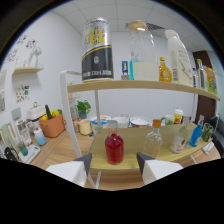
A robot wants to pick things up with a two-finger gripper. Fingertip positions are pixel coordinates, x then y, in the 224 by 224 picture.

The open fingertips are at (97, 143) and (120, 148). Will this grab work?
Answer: No

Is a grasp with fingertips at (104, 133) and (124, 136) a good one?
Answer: Yes

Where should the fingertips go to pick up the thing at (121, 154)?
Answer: [[102, 138], [124, 137]]

